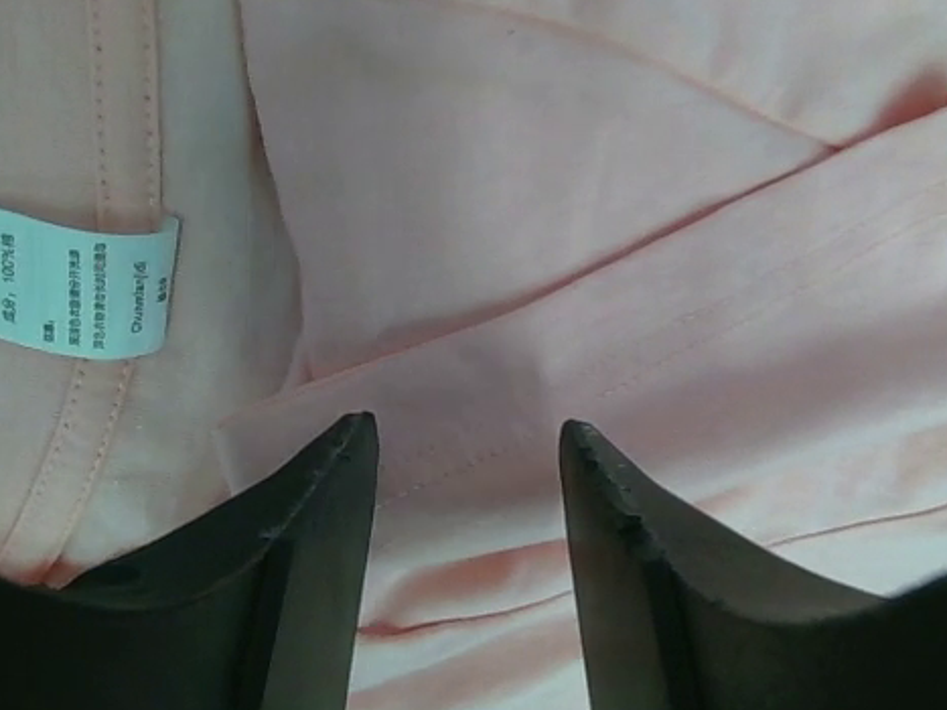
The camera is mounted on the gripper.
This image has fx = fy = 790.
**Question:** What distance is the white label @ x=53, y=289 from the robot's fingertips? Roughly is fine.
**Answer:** ~3 inches

